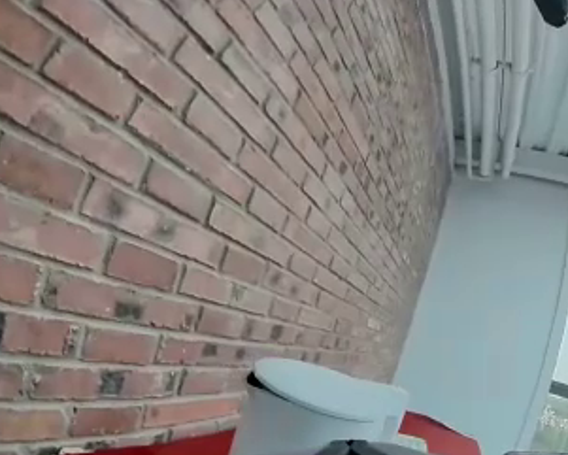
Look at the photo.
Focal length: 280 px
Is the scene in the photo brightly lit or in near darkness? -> Brightly lit
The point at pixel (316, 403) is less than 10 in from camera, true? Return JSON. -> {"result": true}
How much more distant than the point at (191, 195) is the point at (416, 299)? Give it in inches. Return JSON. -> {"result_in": 56.1}
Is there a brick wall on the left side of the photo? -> Yes
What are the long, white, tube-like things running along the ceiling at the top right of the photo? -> Pipes
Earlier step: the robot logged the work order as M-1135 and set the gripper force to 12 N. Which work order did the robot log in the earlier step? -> M-1135
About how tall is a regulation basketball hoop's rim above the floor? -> 10 feet (about 3.05 m)
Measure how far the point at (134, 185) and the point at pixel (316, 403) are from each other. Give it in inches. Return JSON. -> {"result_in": 13.6}
